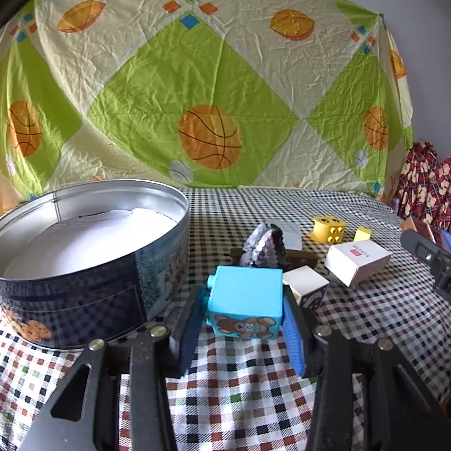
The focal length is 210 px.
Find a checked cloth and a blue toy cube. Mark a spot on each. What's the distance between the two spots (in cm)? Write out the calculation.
Checked cloth: pixel (240, 397), depth: about 10.4 cm
Blue toy cube: pixel (244, 306), depth: about 10.2 cm
Difference in the image plane: about 6.5 cm
Depth difference = 10.4 - 10.2 = 0.2 cm
Distance = sqrt(difference in the image plane^2 + depth difference^2) = sqrt(6.5^2 + 0.2^2) = 6.5 cm
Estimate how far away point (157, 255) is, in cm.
14.4
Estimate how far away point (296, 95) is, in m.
0.45
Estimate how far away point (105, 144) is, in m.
0.39
